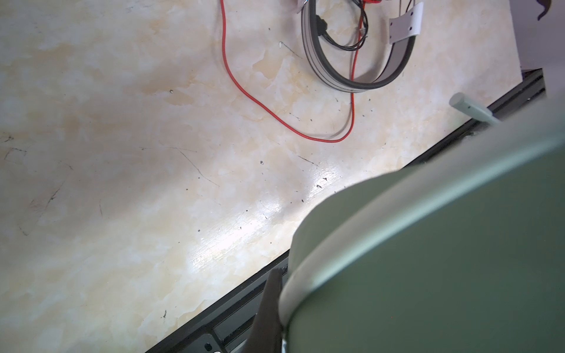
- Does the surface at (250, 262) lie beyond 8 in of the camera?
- Yes.
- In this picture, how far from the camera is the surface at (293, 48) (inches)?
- I'd say 10.3 in.
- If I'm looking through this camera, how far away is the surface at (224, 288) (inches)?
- Maybe 9.8 in.
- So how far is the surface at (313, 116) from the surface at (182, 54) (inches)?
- Best guess: 6.7 in.
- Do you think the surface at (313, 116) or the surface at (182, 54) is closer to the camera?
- I'd say the surface at (182, 54).
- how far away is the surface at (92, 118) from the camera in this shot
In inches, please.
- 7.7 in.
